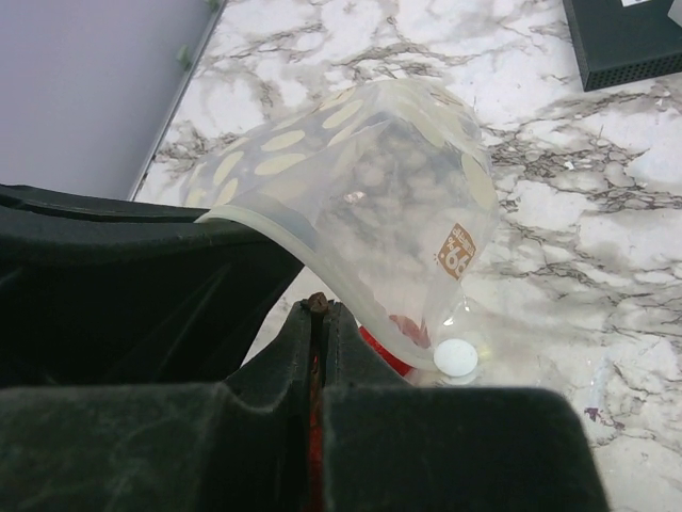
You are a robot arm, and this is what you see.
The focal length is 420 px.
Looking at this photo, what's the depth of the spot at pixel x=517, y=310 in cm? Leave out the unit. 33.0
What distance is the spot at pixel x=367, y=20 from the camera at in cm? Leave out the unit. 47.3
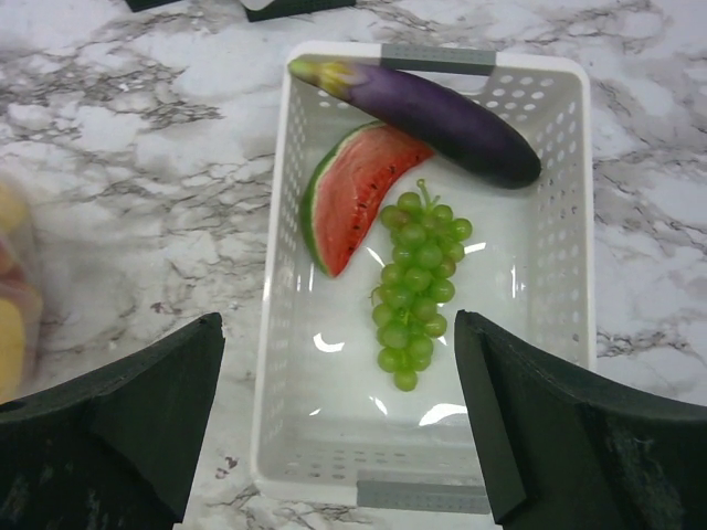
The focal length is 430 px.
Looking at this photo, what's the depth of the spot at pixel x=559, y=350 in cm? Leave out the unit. 30.7
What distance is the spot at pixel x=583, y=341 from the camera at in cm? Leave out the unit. 27.6
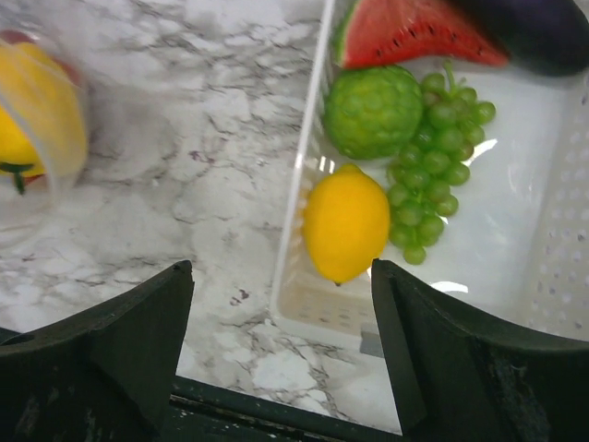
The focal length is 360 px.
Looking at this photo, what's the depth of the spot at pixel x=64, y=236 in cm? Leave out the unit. 35.2
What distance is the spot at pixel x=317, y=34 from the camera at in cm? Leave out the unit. 31.6
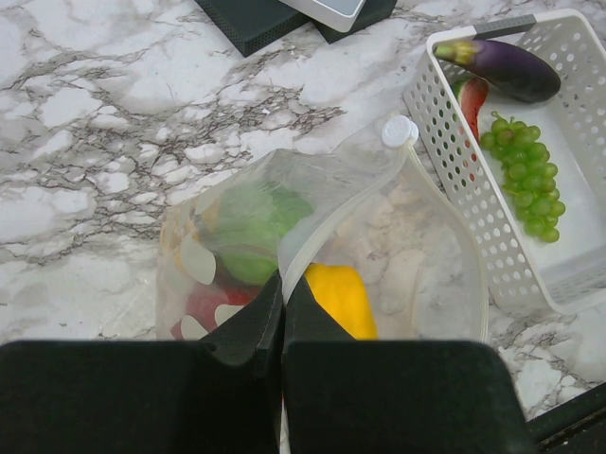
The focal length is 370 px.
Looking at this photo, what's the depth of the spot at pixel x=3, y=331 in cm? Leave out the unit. 31.7
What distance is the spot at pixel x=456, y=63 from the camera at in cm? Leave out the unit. 37.2
